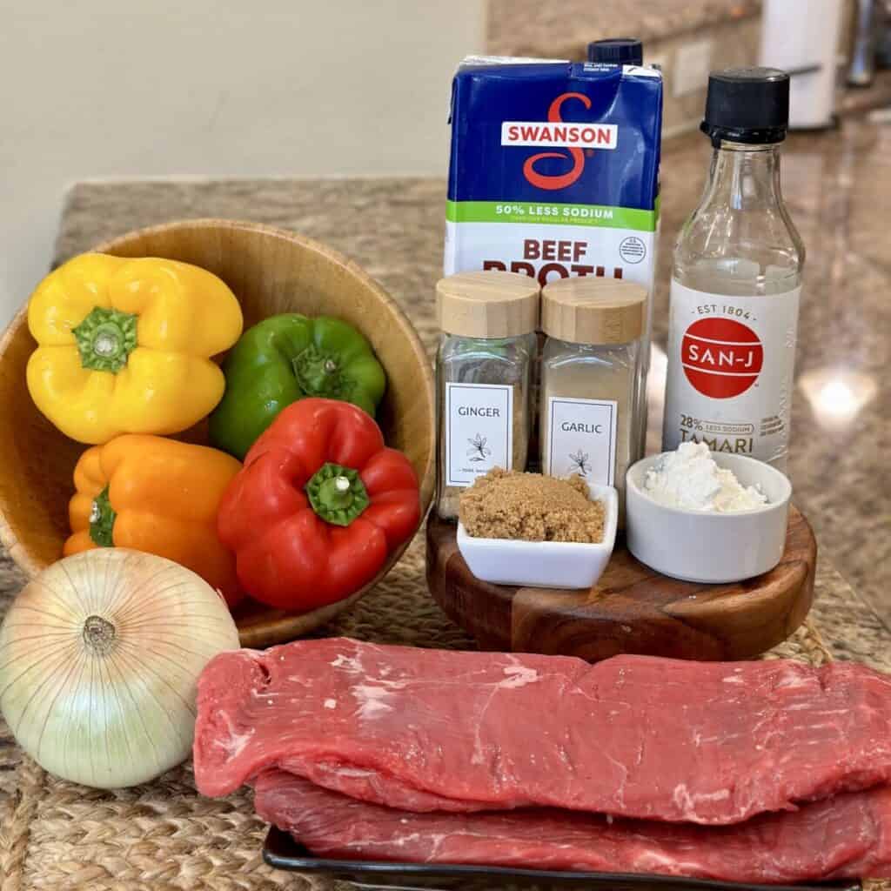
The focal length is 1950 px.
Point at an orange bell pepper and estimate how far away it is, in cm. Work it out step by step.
Location: (156, 504)
Endpoints: (76, 468), (234, 559)
Apparent size = sqrt((234 - 76)**2 + (559 - 468)**2) = 182 px
True size ~ 8.1 cm
Distance from the camera = focal length * true size / apparent size = 1950 * 8.1 / 182 = 86.8 cm
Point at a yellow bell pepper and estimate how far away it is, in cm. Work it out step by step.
Location: (129, 345)
Endpoints: (28, 370), (242, 318)
Apparent size = sqrt((242 - 28)**2 + (370 - 318)**2) = 220 px
True size ~ 10.0 cm
Distance from the camera = focal length * true size / apparent size = 1950 * 10.0 / 220 = 88.6 cm
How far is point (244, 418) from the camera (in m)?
0.918
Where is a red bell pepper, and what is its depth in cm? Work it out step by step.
Location: (318, 505)
Endpoints: (260, 599), (371, 418)
Apparent size = sqrt((371 - 260)**2 + (599 - 418)**2) = 212 px
True size ~ 9.2 cm
Distance from the camera = focal length * true size / apparent size = 1950 * 9.2 / 212 = 84.6 cm
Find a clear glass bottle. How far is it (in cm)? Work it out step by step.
Location: (737, 283)
Endpoints: (726, 450), (751, 69)
Apparent size = sqrt((751 - 726)**2 + (450 - 69)**2) = 382 px
True size ~ 16.4 cm
Distance from the camera = focal length * true size / apparent size = 1950 * 16.4 / 382 = 83.7 cm
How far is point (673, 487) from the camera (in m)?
0.814
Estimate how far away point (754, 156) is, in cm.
83.0
